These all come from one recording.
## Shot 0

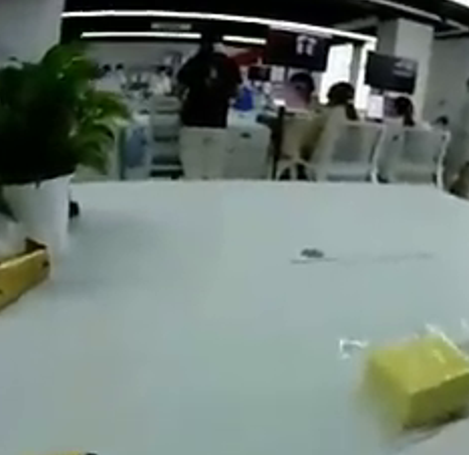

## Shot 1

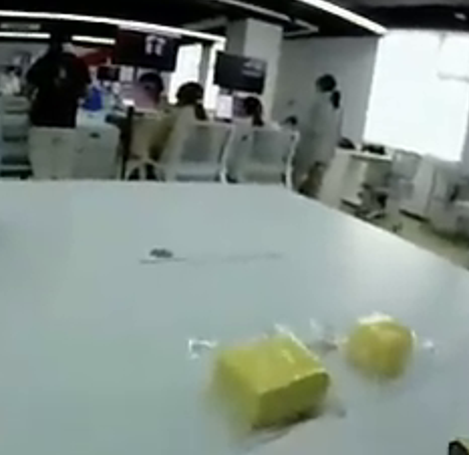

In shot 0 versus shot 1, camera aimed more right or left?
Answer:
left
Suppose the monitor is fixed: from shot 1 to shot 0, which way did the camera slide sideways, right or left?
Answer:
left
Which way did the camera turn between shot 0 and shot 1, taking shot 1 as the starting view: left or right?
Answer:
left
